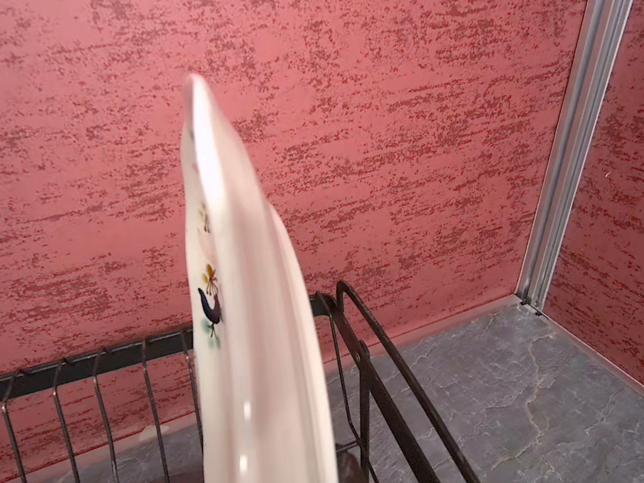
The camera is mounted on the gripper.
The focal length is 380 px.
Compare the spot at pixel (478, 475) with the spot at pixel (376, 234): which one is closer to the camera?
the spot at pixel (478, 475)

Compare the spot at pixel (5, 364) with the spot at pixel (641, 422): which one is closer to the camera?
the spot at pixel (5, 364)

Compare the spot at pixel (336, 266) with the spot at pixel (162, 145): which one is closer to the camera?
the spot at pixel (162, 145)

